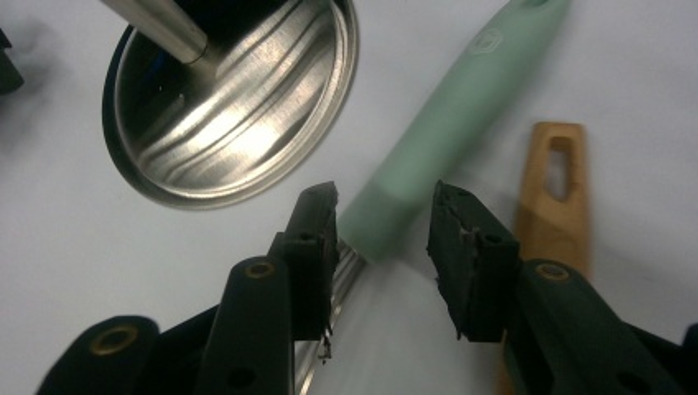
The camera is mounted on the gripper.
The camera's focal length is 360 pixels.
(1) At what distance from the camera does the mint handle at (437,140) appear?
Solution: It's about 126 millimetres away.
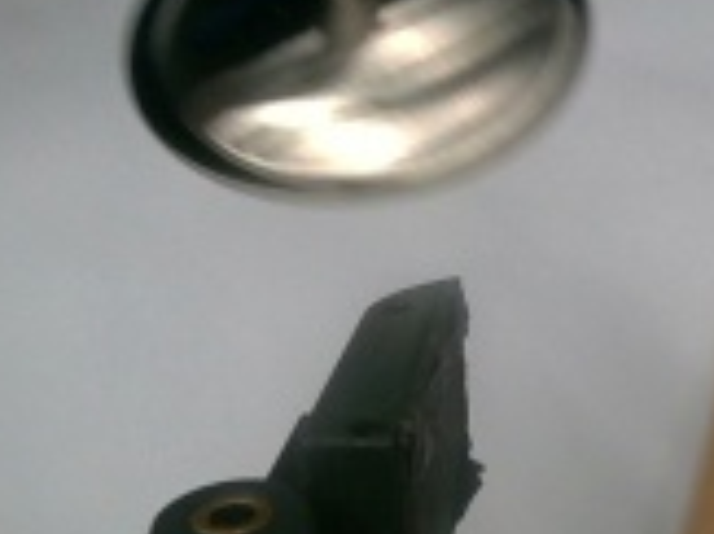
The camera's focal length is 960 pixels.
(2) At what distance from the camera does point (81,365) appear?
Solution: It's about 260 millimetres away.
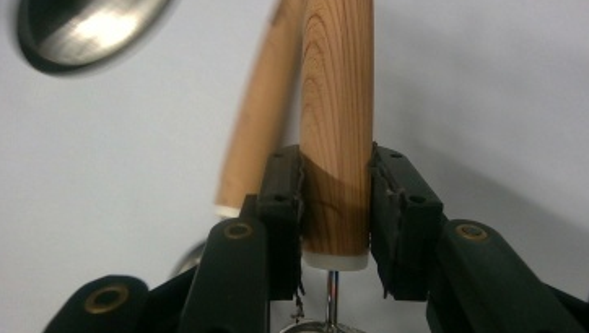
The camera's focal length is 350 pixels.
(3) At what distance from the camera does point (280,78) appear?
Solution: It's about 160 millimetres away.
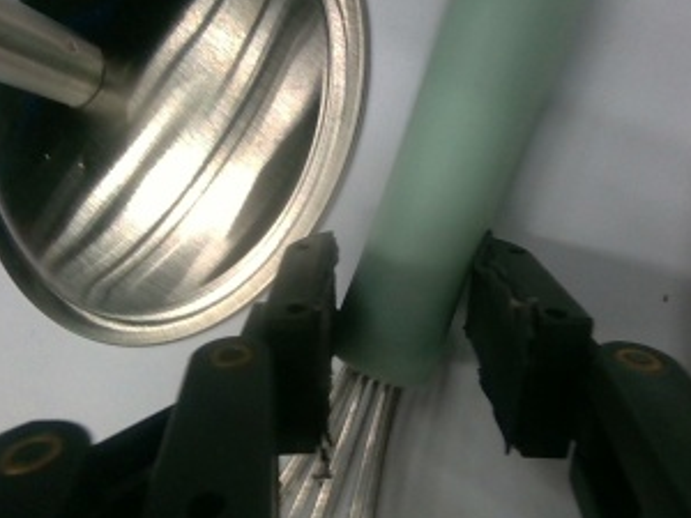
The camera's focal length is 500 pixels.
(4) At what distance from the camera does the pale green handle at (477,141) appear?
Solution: It's about 87 millimetres away.
